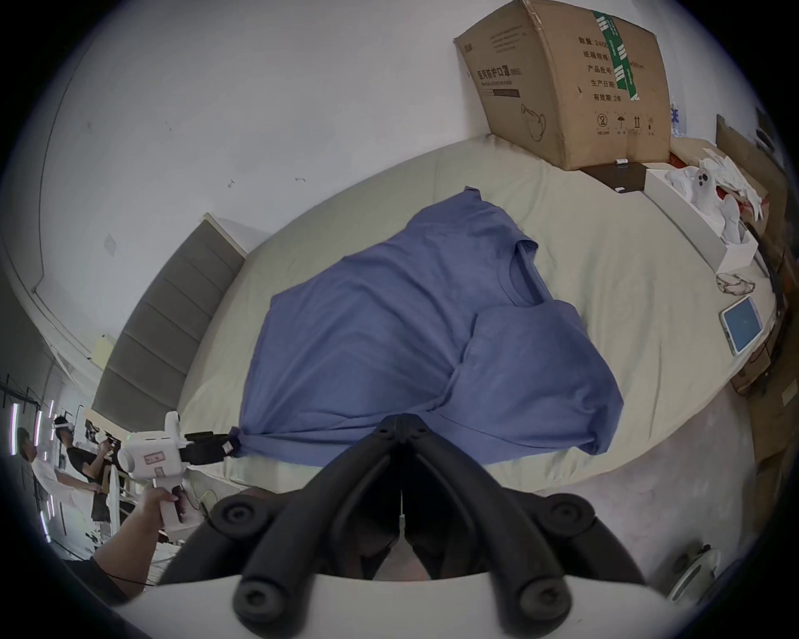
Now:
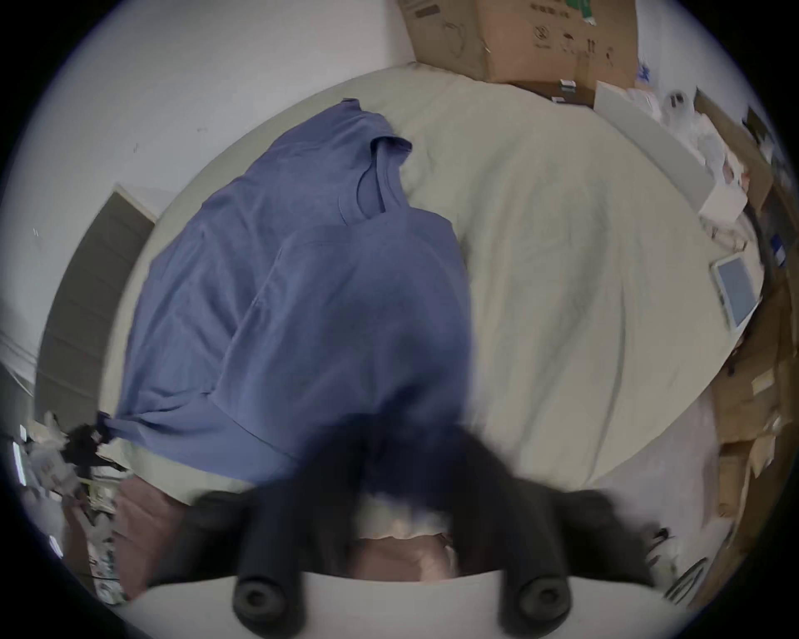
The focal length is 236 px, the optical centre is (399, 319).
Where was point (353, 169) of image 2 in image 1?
[501, 258]
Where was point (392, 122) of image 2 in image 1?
[513, 218]
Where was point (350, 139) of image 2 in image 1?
[490, 232]
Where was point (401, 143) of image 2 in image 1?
[531, 243]
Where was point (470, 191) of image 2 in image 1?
[581, 286]
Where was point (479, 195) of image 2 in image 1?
[586, 288]
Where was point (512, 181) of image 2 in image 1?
[602, 277]
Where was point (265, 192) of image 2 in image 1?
[423, 263]
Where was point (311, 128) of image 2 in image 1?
[448, 212]
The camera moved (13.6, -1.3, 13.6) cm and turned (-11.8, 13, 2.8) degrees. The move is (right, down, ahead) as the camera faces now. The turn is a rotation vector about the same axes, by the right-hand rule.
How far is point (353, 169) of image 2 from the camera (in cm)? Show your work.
In image 1: (501, 258)
Lens distortion: too large to triangulate
Depth: about 23.5 cm
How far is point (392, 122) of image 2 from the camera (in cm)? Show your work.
In image 1: (513, 218)
Lens distortion: too large to triangulate
Depth: about 27.1 cm
